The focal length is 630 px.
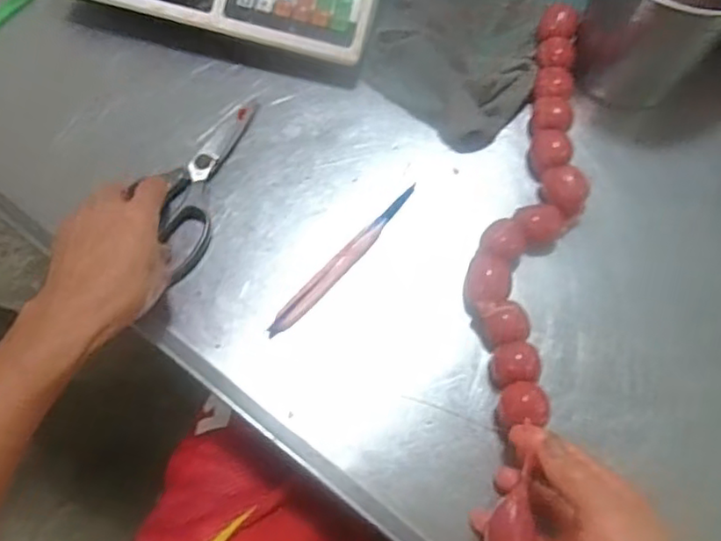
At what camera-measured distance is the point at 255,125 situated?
1.897 feet

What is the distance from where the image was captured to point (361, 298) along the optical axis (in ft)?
1.803

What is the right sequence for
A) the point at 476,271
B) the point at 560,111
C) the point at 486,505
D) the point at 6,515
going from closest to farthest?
the point at 486,505
the point at 476,271
the point at 560,111
the point at 6,515

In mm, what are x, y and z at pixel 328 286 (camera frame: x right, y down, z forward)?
(-27, 13, 528)

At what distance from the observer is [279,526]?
1.630 ft

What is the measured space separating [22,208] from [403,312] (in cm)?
35.4

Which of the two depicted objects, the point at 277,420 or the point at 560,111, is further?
the point at 560,111

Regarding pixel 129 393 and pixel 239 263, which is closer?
pixel 239 263

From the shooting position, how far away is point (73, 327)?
0.385 m

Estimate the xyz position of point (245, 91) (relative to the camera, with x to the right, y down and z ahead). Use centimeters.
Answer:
(-11.2, -17.3, 60.7)

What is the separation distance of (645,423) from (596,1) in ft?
1.177

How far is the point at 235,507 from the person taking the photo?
50.3 centimetres

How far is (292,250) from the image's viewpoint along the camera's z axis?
54.6cm

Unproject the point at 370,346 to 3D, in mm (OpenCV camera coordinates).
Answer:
(8, 64, 531)

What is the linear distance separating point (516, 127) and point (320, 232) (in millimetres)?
208

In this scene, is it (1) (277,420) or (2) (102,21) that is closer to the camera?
(1) (277,420)

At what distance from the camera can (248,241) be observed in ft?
1.783

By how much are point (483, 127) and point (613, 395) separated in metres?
0.254

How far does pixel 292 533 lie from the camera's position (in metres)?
0.495

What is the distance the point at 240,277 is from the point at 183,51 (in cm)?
24.9

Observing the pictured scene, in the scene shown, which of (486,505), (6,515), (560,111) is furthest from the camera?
(6,515)

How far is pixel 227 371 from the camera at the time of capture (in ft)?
1.613

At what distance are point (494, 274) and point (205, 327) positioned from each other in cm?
23.7
